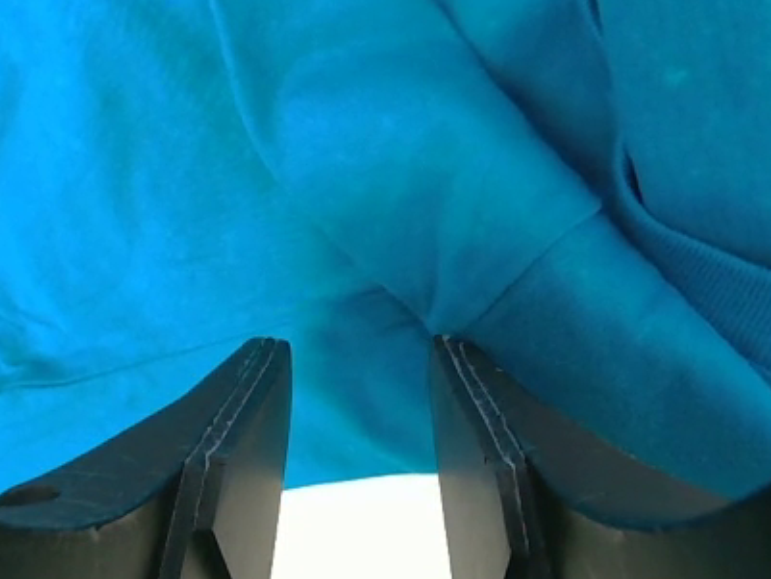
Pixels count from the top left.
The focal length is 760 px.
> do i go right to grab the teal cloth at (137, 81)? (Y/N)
N
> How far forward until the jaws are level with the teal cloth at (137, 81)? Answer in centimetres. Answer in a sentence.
Projected onto the approach axis, the distance from the fingertips to the teal cloth at (137, 81) comes to 3.6 cm.
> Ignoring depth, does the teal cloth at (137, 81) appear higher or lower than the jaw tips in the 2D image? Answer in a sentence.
The teal cloth at (137, 81) is higher in the 2D image.
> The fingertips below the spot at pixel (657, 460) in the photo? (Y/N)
N.
